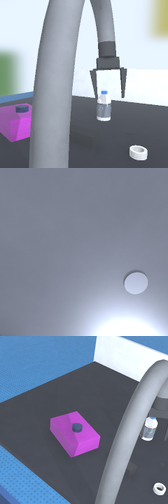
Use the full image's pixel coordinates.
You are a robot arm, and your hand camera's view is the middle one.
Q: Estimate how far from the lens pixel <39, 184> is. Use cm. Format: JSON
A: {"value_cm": 25.4}
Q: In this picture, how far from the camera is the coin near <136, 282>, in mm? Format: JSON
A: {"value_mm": 291}
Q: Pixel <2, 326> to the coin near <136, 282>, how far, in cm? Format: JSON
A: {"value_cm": 14.2}
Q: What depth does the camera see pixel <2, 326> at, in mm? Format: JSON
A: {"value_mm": 295}
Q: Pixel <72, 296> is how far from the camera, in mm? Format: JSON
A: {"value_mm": 291}
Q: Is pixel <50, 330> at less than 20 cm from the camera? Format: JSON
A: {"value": false}
